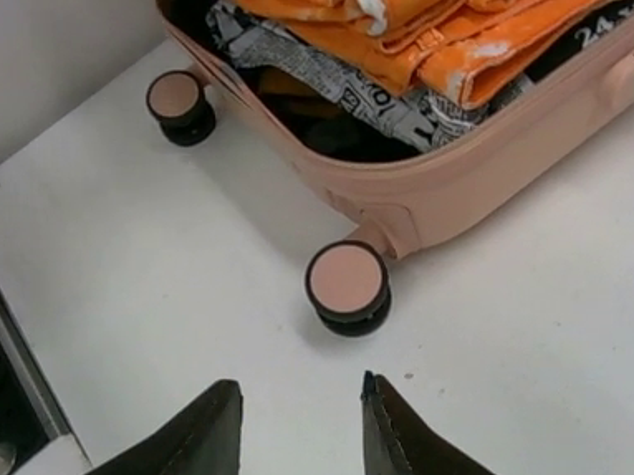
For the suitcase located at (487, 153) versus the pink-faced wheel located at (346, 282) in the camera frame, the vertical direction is up.
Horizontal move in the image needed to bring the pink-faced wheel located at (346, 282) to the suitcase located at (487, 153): right.
